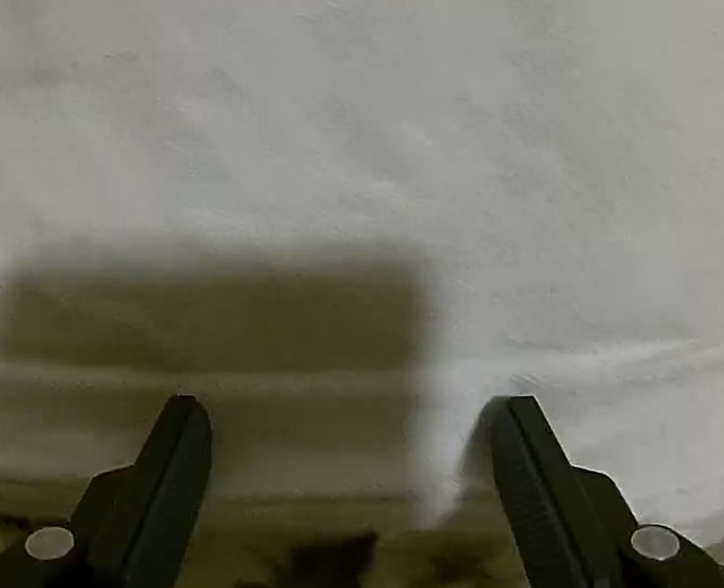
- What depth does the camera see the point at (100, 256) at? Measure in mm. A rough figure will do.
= 116
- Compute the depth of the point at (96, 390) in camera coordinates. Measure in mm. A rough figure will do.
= 124
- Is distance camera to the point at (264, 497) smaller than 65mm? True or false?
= False.
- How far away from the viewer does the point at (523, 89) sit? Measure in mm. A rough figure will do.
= 110
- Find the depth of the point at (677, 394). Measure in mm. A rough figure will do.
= 130
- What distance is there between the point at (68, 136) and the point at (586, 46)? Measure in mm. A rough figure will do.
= 94
